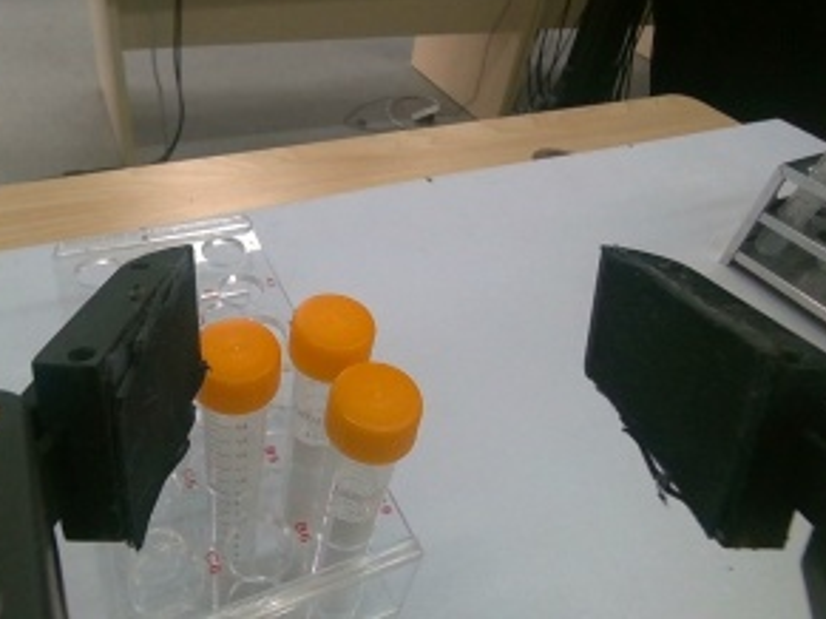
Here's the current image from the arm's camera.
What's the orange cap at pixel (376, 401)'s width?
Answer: 2.0 cm
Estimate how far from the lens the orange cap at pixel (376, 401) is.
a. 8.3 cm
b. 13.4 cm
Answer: b
